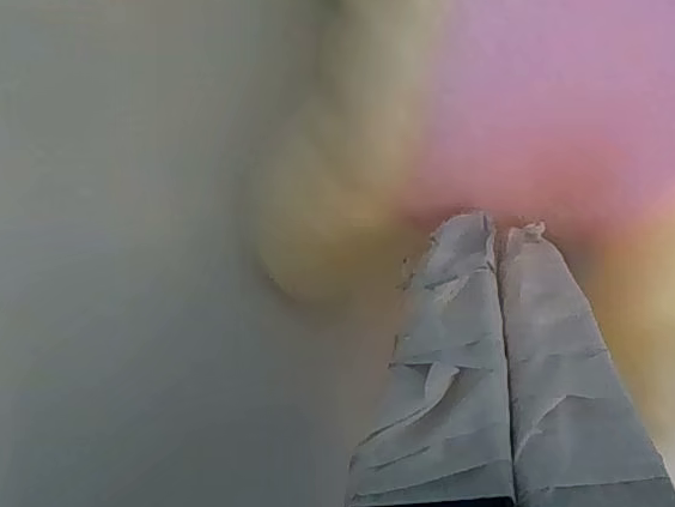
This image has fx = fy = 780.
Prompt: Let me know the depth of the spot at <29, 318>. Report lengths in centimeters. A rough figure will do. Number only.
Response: 16

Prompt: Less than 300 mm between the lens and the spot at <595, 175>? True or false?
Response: true

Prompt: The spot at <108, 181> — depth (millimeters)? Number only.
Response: 173

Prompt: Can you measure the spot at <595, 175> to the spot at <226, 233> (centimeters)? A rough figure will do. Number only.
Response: 8

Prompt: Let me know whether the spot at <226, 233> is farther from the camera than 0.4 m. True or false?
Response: false

